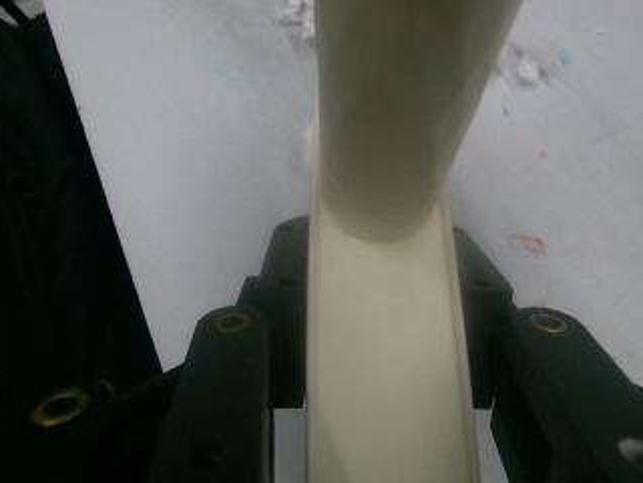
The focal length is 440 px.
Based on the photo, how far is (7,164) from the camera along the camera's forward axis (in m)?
0.252

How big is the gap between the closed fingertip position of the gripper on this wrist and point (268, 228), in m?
0.083

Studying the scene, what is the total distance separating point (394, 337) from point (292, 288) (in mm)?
21

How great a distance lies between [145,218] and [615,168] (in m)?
0.212

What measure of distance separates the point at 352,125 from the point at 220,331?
3.9 cm

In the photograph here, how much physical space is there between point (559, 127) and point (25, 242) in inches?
10.87

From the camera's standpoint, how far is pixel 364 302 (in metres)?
0.079

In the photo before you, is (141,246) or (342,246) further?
(141,246)

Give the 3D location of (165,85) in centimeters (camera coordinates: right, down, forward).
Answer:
(-7.7, -7.7, 21.7)

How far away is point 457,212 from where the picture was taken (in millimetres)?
188

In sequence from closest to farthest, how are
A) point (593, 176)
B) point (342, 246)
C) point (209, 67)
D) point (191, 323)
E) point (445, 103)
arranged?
point (445, 103), point (342, 246), point (191, 323), point (593, 176), point (209, 67)

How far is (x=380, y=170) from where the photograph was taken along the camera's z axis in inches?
2.95

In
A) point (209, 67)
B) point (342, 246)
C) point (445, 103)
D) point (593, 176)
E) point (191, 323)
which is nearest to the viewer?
point (445, 103)

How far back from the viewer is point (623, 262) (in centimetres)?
17.8

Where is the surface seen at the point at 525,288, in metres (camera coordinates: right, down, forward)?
(0.082, 0.019, 0.175)

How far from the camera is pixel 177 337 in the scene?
170 millimetres

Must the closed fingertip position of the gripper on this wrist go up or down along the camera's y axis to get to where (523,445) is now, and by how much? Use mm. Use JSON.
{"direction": "down", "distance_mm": 24}

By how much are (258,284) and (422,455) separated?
4.1cm

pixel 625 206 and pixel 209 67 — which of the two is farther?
pixel 209 67

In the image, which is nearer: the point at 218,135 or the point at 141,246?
the point at 141,246

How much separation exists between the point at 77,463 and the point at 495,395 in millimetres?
64

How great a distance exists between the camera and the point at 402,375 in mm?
72

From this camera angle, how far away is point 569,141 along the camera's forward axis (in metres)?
0.202

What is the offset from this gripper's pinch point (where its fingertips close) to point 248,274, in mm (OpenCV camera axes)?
(-41, 7, 67)

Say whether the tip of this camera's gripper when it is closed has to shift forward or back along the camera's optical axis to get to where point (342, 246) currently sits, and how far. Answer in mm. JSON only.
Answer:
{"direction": "back", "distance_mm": 25}

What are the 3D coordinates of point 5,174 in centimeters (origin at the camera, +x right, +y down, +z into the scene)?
(-17.8, -3.8, 24.8)

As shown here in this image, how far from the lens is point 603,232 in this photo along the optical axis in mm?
184
